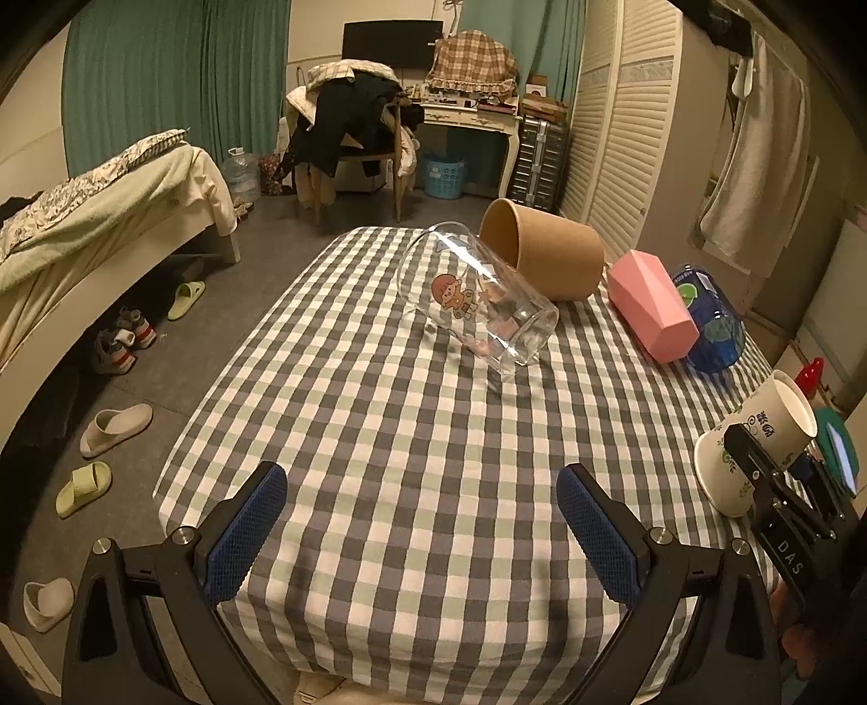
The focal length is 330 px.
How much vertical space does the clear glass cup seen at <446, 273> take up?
I'd say 6.6 centimeters.
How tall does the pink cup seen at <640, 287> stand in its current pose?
Its top is 5.9 centimeters up.
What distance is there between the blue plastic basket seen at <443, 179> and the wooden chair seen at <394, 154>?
Around 71.6 centimeters.
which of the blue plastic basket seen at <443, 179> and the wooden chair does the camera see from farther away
The blue plastic basket, I'd say.
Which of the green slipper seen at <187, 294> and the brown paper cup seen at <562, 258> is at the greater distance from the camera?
I'd go with the green slipper.
